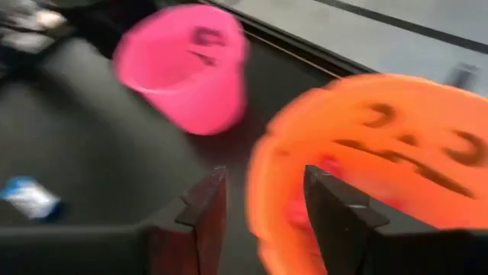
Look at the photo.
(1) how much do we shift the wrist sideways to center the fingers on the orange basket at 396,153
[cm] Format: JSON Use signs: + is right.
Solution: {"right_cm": 12.1}
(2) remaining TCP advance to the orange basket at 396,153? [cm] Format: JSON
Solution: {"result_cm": 9.7}
